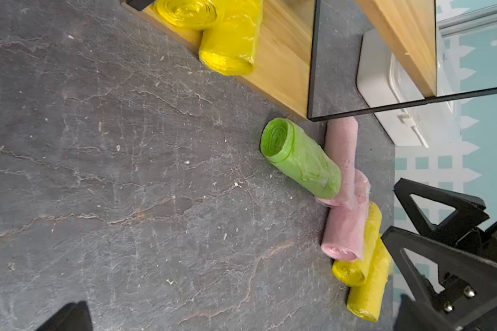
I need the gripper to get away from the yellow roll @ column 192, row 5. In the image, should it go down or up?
down

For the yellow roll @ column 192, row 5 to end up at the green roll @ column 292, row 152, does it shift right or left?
right

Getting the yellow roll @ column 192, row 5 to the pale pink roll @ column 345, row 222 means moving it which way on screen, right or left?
right

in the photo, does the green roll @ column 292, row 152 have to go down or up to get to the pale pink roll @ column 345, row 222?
down

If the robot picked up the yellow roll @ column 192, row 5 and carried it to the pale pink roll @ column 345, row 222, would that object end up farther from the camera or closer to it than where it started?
farther

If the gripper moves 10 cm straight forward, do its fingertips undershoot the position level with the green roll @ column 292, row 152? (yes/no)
yes

